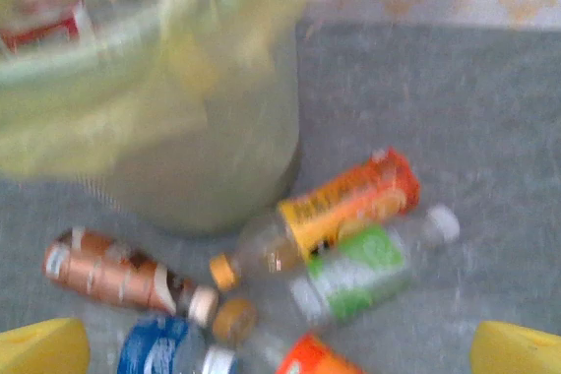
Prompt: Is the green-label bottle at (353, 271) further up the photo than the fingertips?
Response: yes

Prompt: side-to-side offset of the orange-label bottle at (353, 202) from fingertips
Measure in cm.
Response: 6.6 centimeters to the right

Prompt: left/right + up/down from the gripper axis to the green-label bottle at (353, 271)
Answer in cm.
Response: 6.1 centimeters to the right, 12.3 centimeters down

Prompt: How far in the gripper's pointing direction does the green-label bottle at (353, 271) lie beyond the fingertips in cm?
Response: 18.8 centimeters

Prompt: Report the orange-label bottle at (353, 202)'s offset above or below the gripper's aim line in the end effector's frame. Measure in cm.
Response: 8.4 centimeters down

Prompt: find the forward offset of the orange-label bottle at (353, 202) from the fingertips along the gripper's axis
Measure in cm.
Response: 23.6 centimeters

